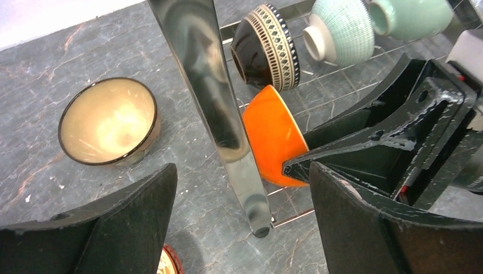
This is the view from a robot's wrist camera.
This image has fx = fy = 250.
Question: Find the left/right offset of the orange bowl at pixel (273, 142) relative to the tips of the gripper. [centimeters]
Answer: Looks like 2.8 cm to the right.

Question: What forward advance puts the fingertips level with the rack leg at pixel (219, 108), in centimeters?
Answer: Still 0.7 cm.

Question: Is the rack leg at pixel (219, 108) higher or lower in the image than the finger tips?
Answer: The rack leg at pixel (219, 108) is higher in the image.

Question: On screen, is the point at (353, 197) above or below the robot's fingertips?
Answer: The point at (353, 197) appears below the robot's fingertips in the photo.

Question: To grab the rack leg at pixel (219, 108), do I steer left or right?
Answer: Confirmed: left.

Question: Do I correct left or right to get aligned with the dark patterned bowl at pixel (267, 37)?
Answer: Right, that's it.

